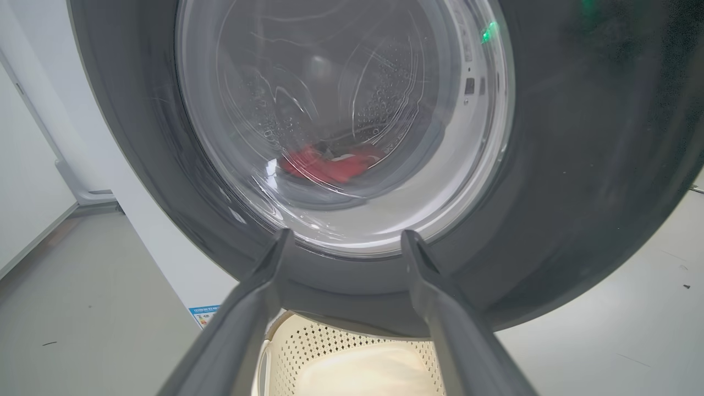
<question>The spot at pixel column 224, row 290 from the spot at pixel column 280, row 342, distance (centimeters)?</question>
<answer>My estimate is 12.0 cm.</answer>
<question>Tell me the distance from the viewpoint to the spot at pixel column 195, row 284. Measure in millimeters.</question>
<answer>The camera is 406 mm from the spot at pixel column 195, row 284.</answer>
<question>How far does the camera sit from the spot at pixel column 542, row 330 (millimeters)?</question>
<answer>It's about 502 mm away.</answer>
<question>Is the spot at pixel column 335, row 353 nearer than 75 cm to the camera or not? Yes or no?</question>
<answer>yes</answer>
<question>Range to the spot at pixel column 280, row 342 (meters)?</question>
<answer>Depth: 0.415 m.</answer>
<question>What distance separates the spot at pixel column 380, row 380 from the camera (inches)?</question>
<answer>Around 17.4 in.</answer>
